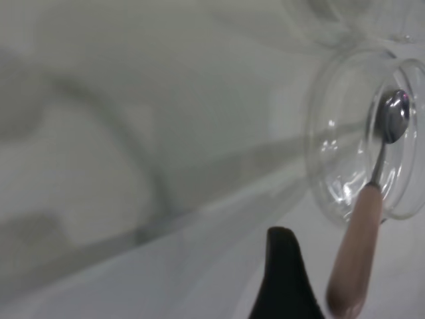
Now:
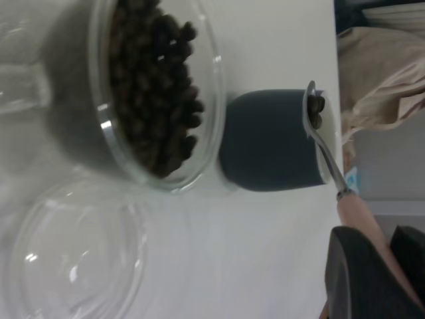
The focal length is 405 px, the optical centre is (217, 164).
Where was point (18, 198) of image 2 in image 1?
[316, 43]
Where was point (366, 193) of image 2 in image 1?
out of view
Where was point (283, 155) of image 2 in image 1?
out of view
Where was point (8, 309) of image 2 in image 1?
[304, 152]
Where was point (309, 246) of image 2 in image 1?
out of view
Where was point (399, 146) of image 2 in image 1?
out of view
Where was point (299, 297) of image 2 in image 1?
out of view
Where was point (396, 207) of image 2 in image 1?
out of view
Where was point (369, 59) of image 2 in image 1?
out of view
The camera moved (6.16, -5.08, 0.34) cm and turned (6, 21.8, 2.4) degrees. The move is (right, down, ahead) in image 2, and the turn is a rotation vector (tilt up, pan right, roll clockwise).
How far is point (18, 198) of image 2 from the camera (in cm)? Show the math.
In image 1: (316, 43)
Lens distortion: small
Corrected for the turn = (316, 43) rotated by (-6, -21.8, -2.4) degrees = (155, 89)
Disparity in x = 155 - 18 = 137 px
Pixels from centre = 155 - 217 = -62 px
Depth = (focal length · move right - pixels from centre · move ahead) / disparity = (405 · 6.16 - (-62) · 0.34) / 137 = (2494.8 - (-21.08)) / 137 = 2515.88 / 137 = 18.4 cm
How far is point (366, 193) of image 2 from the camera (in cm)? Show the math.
In image 1: out of view, so can't triangulate
Estimated depth ≈ 161.2 cm
